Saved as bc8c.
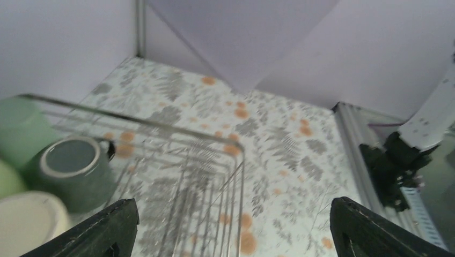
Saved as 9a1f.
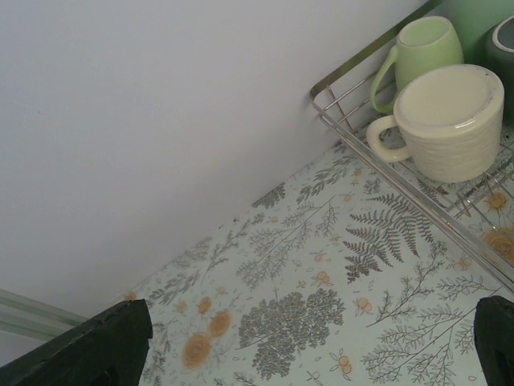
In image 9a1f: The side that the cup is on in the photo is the right.
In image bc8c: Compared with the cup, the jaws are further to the right in the image.
